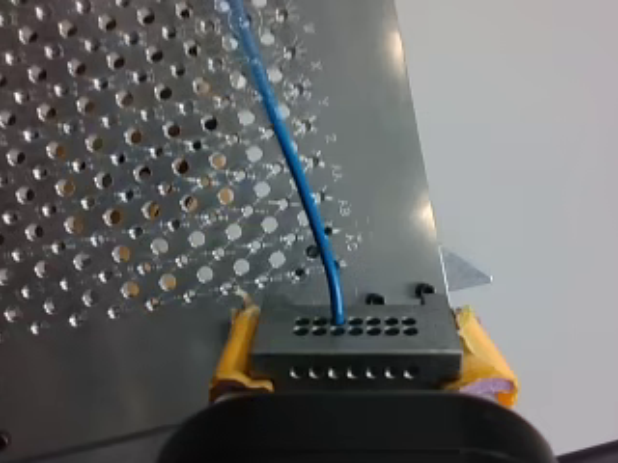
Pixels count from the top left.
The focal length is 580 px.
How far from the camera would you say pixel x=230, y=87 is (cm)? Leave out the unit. 31.7
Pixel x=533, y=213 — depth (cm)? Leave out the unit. 35.8
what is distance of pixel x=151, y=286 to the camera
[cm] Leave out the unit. 31.9
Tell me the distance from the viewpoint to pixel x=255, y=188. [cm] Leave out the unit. 32.2
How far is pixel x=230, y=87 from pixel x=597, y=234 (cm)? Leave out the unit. 24.5
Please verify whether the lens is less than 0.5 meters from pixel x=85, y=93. Yes
